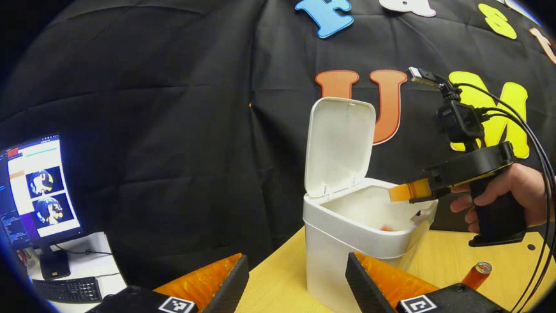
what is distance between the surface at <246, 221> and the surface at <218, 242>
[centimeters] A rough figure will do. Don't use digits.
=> Sixteen centimetres
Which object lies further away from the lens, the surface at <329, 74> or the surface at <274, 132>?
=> The surface at <274, 132>
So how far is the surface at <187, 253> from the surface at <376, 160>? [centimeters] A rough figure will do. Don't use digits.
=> Eighty-two centimetres
